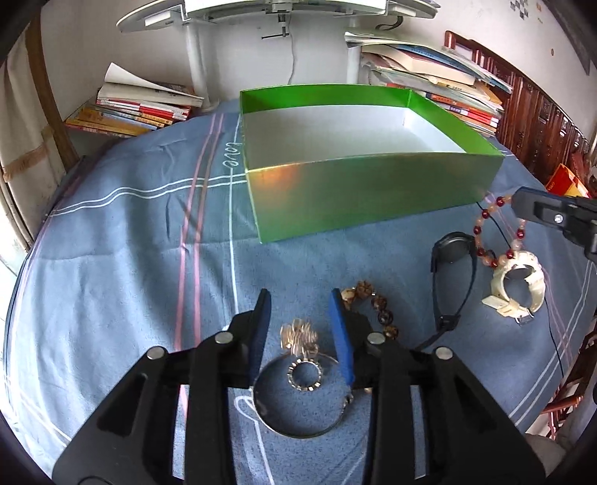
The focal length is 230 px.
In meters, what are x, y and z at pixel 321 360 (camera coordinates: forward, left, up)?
(0.130, -0.015, -0.078)

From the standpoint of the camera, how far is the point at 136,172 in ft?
0.887

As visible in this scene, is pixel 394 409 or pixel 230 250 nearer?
pixel 394 409

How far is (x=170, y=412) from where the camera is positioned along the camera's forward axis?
0.051m

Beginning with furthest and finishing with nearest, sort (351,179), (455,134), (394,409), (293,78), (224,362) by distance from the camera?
1. (293,78)
2. (455,134)
3. (351,179)
4. (224,362)
5. (394,409)

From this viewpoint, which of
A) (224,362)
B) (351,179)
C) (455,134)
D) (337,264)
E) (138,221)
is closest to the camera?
(224,362)

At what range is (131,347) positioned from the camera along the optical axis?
0.415ft

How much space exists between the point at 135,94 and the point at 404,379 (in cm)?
48.4

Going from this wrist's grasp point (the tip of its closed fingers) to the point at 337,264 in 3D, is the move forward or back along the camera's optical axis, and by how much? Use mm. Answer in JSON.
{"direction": "forward", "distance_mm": 45}

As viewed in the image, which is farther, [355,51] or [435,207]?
[355,51]

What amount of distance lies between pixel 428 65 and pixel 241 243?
394mm

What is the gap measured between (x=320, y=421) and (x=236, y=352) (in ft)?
0.273

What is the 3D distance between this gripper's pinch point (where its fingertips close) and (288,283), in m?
0.036

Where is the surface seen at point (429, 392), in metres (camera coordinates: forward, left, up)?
(0.055, -0.045, -0.053)

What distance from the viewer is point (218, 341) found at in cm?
7.5

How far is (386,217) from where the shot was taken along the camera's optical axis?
20.0 cm

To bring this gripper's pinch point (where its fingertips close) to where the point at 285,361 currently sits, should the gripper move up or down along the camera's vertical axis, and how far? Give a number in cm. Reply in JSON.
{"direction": "down", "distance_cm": 4.4}

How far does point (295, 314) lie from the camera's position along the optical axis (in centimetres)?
15.1

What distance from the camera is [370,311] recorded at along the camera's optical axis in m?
0.150

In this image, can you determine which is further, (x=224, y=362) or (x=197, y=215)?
(x=197, y=215)

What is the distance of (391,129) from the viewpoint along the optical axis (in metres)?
0.327

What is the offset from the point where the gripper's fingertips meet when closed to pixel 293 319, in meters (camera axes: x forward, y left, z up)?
(0.018, 0.003, -0.021)

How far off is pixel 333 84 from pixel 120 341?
1.242 feet

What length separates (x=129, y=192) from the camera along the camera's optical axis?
0.233 meters

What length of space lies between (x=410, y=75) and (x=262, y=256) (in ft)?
1.286

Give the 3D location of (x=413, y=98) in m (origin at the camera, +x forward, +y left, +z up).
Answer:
(0.290, -0.188, 0.225)

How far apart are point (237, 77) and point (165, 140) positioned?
260 mm
